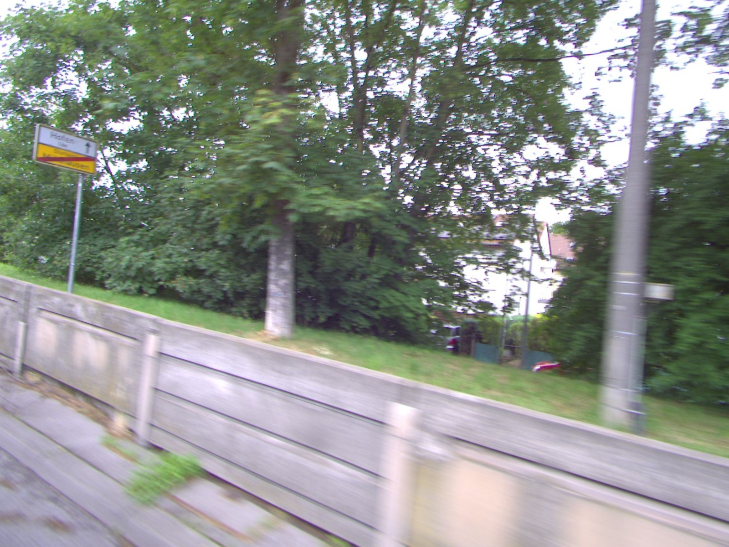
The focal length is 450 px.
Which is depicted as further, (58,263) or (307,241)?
(58,263)

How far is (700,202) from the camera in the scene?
6251 millimetres

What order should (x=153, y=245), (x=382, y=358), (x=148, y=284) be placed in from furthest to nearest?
(x=153, y=245) > (x=148, y=284) > (x=382, y=358)

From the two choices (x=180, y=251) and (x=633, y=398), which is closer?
(x=633, y=398)

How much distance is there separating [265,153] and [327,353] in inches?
111

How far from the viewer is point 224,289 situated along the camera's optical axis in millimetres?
9473

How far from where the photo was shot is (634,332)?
14.3 feet

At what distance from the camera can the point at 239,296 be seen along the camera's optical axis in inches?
386

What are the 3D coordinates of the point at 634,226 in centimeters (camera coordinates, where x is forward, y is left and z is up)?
(440, -271, 46)

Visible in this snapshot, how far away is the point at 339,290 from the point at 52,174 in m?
9.20

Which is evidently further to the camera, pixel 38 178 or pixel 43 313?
pixel 38 178

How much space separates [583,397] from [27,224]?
41.7ft

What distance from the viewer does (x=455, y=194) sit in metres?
14.3

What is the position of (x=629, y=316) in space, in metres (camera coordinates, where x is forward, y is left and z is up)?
(4.38, -2.67, -0.41)

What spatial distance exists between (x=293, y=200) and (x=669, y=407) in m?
5.93

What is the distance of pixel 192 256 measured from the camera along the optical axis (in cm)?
977

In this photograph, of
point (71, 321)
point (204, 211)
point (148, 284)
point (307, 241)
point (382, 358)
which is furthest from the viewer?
point (148, 284)

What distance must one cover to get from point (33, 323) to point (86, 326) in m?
0.88

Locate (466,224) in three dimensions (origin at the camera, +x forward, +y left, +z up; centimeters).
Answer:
(1473, -337, 154)

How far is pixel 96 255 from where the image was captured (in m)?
11.7

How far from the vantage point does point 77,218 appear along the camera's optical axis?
42.2 ft

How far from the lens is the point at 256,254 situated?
9.04 meters

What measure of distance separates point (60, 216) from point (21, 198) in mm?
891
